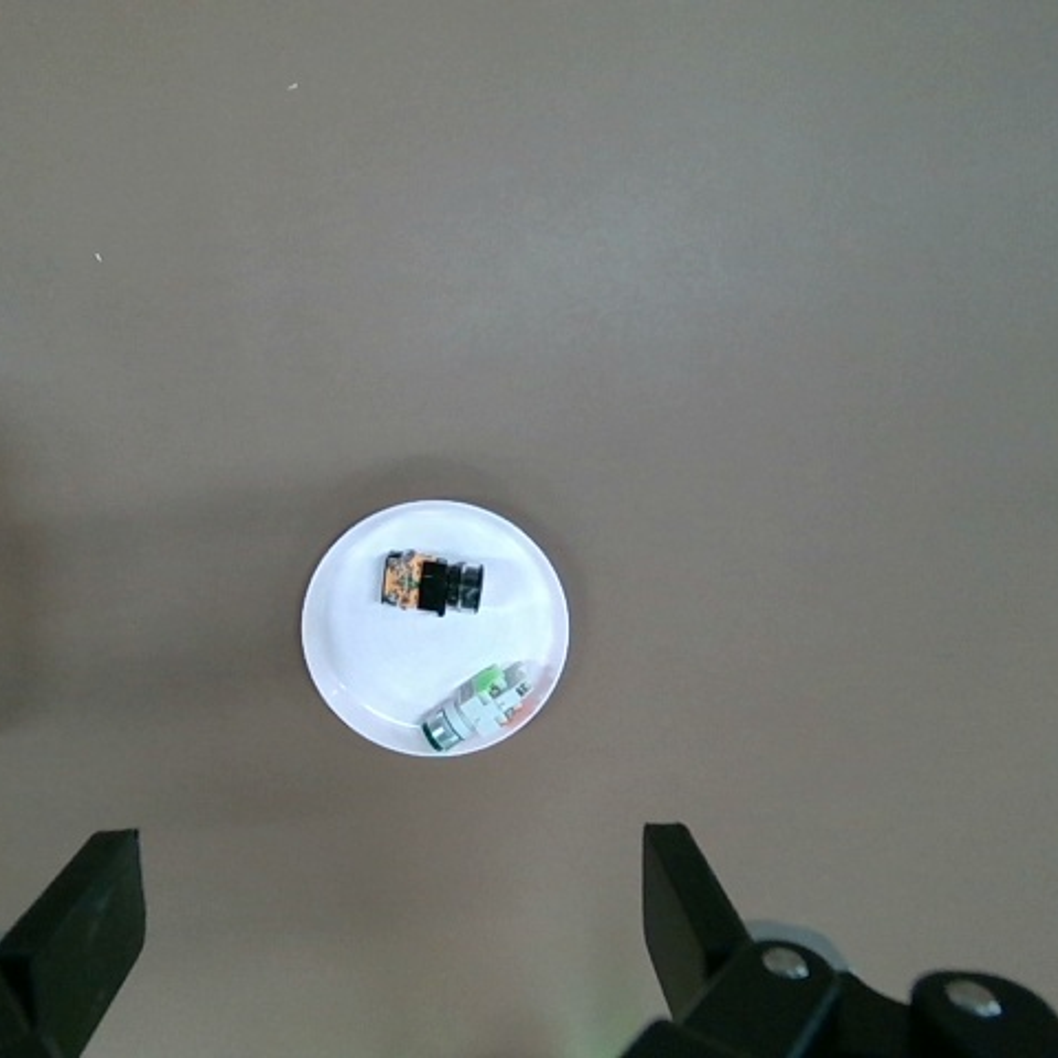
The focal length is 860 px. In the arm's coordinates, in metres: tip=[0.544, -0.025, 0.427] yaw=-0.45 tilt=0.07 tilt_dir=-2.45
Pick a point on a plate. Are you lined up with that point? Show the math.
Plate: pixel (382, 662)
Where the gripper would land: (444, 507)
Error right in the image: about -0.045 m
Error up in the image: about -0.113 m
Image right, in the arm's axes = (cos(yaw), sin(yaw)) = (cos(-0.45), sin(-0.45)) = (0.900, -0.435)
Image up, in the arm's axes = (-sin(yaw), cos(yaw)) = (0.435, 0.900)
Move = error right * image right + error up * image up = -0.045 * (0.900, -0.435) + (-0.113) * (0.435, 0.900) = (-0.090, -0.082) m
Target = tip + move = (0.544, -0.025) + (-0.090, -0.082) = (0.454, -0.107) m
Length of the move = sqrt((-0.090)^2 + (-0.082)^2) = 0.122 m
Lined up (within 0.02 m)? 0.122 >= 0.02, so no
